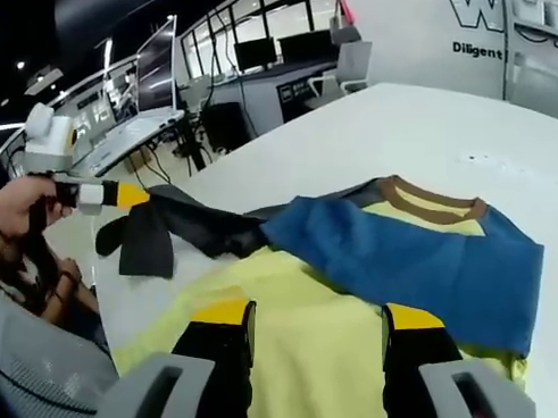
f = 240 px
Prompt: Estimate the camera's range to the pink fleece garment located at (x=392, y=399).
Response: I don't see any pink fleece garment in this image.

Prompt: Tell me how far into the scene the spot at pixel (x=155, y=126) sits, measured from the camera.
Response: Approximately 0.472 metres.

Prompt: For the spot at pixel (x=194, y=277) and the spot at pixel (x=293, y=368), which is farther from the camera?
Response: the spot at pixel (x=194, y=277)

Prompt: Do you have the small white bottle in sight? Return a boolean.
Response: false

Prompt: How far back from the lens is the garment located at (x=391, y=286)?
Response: I'd estimate 0.191 metres.

